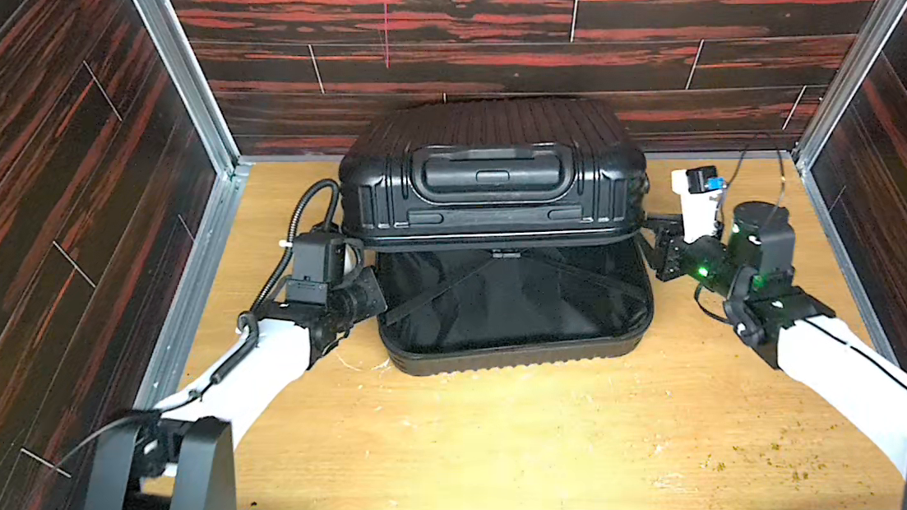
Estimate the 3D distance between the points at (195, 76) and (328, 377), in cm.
59.6
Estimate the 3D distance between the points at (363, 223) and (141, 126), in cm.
47.5
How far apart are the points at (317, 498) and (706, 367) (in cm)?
60.7
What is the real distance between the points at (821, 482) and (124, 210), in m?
1.11
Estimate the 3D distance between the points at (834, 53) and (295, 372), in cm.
102.9
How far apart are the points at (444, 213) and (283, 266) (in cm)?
20.3
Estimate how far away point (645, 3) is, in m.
0.98
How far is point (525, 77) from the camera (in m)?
1.08
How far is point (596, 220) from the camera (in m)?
0.75
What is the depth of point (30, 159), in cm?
73.8
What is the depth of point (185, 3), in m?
0.99
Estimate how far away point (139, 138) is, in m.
0.96
